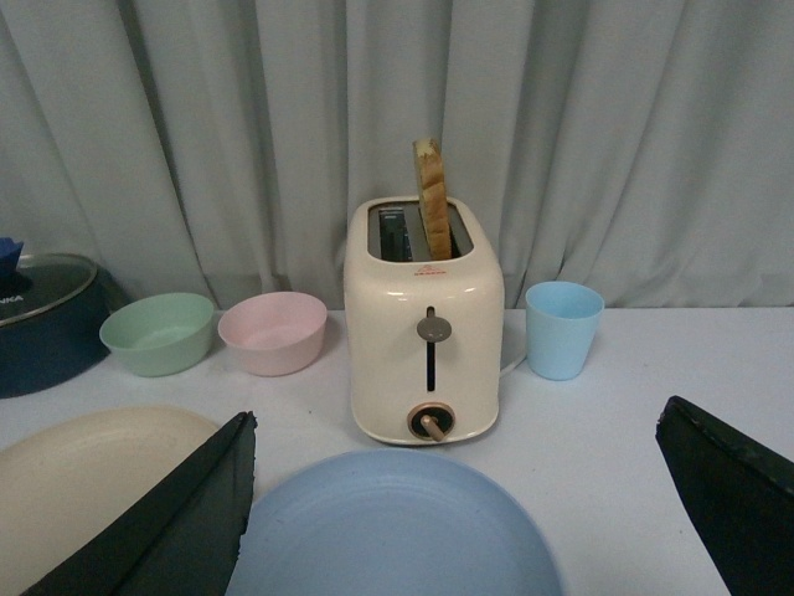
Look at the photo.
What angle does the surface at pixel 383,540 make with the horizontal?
0°.
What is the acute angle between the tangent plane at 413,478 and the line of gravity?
46°.
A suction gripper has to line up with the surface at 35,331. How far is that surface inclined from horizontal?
85°.
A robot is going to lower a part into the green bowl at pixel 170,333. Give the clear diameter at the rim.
10.4 cm.
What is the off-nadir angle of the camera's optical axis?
60°.
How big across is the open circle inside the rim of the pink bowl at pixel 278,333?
10.5 cm.
